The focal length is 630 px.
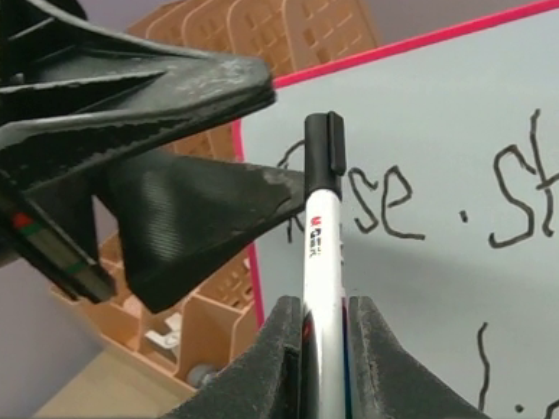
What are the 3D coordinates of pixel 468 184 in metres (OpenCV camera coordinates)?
(0.092, -0.012, 0.298)

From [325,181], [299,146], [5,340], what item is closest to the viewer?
[325,181]

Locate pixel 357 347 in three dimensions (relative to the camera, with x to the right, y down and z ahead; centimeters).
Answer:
(1.4, 2.4, 10.8)

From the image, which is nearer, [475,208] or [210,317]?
[475,208]

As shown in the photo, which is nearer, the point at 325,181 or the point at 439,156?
the point at 325,181

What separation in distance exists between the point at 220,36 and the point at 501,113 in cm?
42.2

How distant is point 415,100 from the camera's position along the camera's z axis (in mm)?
313

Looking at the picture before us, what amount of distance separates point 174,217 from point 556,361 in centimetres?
18.3

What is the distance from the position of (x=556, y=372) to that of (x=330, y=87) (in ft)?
0.60

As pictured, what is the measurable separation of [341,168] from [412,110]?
5.71 inches

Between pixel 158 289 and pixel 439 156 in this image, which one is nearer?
pixel 158 289

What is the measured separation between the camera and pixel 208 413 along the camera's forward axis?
0.08 m

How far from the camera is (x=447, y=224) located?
30.4 cm

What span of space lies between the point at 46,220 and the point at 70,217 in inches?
0.57

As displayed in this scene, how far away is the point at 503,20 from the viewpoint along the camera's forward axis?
0.29 m

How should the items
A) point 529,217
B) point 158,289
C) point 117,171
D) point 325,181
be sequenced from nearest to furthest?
point 325,181 → point 158,289 → point 117,171 → point 529,217

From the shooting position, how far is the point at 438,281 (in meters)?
0.31

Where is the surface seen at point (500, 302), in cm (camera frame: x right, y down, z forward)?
(10.5, 4.4, 28.9)

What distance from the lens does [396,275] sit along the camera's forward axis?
32.0 centimetres

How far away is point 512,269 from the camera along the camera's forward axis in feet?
0.94

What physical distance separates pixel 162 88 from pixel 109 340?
554 millimetres

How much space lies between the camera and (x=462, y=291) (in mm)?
299

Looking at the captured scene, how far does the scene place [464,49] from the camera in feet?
0.98
